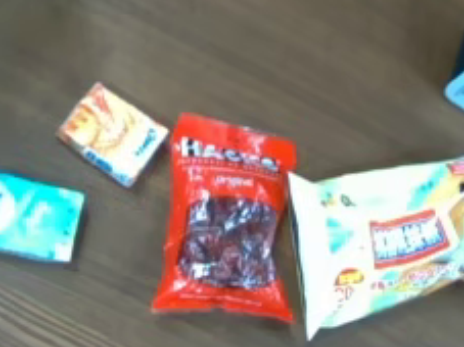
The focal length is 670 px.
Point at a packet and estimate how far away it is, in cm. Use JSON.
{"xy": [395, 235], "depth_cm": 57.1}
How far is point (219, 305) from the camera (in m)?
0.502
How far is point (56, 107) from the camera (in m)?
0.549
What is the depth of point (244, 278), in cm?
50.5
